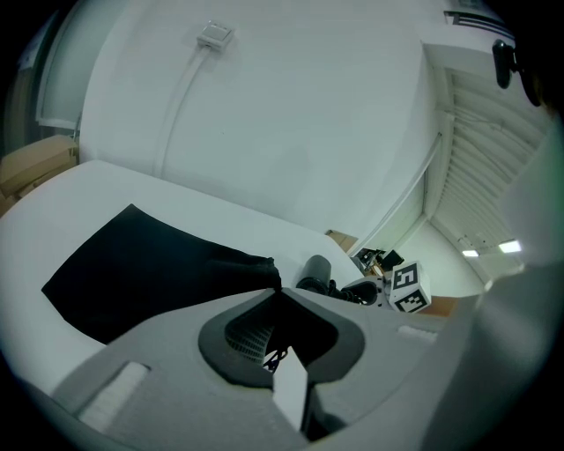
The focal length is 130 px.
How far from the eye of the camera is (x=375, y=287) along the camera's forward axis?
0.249m

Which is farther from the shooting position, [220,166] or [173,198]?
[220,166]

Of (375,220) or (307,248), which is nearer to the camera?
(307,248)

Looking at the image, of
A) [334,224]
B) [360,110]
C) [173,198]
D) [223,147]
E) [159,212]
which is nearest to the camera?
[159,212]

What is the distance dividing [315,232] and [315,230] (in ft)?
0.847

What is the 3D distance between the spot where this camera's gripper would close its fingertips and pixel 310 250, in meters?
0.409

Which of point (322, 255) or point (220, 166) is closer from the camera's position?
point (220, 166)

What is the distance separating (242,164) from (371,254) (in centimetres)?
315.9

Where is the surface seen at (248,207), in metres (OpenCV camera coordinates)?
(-0.148, -0.074, 0.606)

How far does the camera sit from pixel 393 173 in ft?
2.943

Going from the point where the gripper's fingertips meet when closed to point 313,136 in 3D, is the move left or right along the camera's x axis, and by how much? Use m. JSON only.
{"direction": "right", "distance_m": 0.134}

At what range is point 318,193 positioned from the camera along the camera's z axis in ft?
2.362

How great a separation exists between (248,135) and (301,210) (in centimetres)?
47.9

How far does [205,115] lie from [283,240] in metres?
0.498

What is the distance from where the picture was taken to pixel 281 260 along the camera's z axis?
1.222 feet

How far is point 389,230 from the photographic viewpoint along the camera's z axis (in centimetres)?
222.4

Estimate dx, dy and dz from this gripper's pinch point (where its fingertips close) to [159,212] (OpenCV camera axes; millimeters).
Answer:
(-304, -79, 153)

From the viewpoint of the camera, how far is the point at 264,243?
394 millimetres

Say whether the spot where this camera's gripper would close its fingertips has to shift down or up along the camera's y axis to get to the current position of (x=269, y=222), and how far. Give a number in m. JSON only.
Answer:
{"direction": "up", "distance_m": 0.057}

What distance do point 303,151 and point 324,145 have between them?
0.376ft

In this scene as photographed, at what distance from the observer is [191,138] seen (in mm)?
355

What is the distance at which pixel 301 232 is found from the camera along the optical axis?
596mm

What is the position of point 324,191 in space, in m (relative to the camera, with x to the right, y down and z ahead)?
(0.255, -0.182, 0.728)

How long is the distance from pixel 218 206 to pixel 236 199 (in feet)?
0.485

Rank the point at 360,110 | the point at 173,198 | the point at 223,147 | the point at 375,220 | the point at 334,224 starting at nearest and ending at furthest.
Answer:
the point at 173,198 → the point at 223,147 → the point at 360,110 → the point at 334,224 → the point at 375,220

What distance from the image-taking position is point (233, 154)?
1.444ft

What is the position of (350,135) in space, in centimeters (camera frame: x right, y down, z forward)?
(35.2, -44.2, 55.0)
